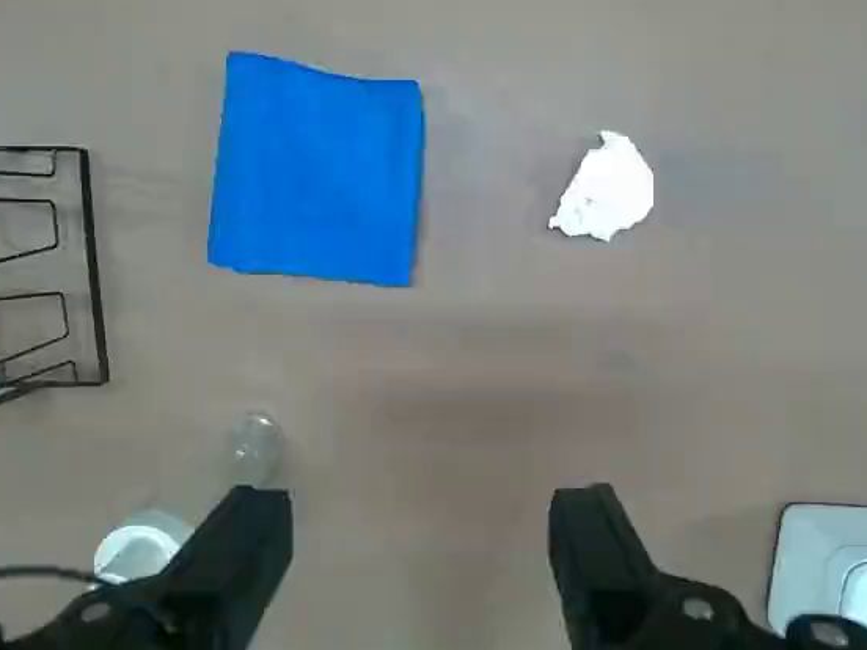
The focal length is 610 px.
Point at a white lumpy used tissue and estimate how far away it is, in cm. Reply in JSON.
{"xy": [607, 198], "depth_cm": 54.5}
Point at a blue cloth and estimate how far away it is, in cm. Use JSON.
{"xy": [321, 149], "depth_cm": 53.5}
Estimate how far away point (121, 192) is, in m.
0.57
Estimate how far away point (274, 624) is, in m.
0.64
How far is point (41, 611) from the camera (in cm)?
64.4
